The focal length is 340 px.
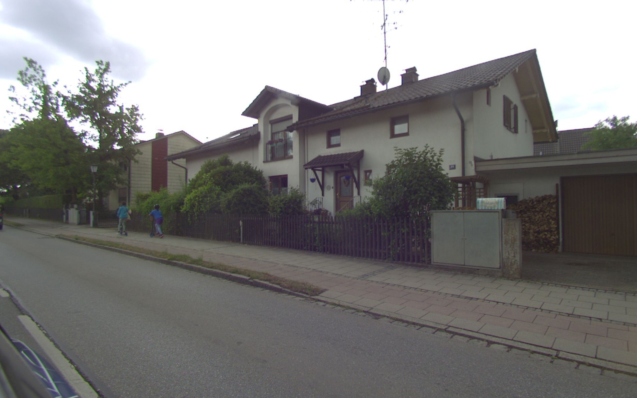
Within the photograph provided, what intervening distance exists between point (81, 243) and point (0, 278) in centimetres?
719

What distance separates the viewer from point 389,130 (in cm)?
1305

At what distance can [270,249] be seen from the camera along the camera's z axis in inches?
412

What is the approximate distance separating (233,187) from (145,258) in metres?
5.96

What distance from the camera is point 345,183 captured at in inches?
576

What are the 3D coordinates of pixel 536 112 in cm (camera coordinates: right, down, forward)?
(1051, -405, 1658)

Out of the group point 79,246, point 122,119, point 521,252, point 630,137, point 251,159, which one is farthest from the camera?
point 122,119

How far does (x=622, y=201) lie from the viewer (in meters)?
9.72

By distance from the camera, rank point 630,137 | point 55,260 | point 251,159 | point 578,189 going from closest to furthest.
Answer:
point 55,260 < point 578,189 < point 251,159 < point 630,137

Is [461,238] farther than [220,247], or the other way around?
[220,247]

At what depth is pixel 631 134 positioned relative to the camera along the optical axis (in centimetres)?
2444

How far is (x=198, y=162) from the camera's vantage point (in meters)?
22.8

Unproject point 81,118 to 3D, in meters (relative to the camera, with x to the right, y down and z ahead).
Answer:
(-21.19, -7.00, 30.33)

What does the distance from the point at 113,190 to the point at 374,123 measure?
2575 centimetres

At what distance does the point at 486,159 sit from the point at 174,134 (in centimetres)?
2997

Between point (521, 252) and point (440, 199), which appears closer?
point (521, 252)

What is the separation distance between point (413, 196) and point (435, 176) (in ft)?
2.24

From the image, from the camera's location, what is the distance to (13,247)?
12.5m

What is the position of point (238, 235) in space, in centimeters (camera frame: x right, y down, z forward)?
(-281, 126, 1199)

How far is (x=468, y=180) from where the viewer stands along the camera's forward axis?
401 inches

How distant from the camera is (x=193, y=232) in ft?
46.4

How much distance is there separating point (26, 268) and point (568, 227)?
14.9 metres

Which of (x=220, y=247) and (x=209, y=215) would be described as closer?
(x=220, y=247)
